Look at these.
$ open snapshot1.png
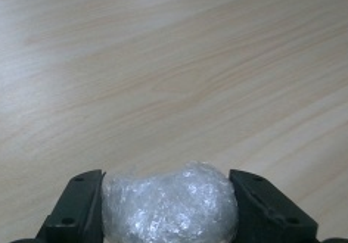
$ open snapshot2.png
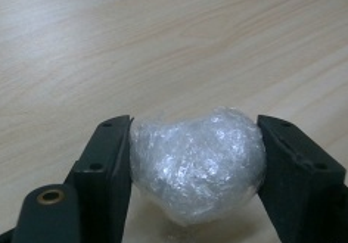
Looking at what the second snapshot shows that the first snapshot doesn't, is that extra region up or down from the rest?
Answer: down
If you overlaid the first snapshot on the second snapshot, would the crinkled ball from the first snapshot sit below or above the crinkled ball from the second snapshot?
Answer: below
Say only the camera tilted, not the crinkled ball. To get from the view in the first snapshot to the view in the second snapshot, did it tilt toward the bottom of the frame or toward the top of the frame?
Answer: toward the bottom of the frame
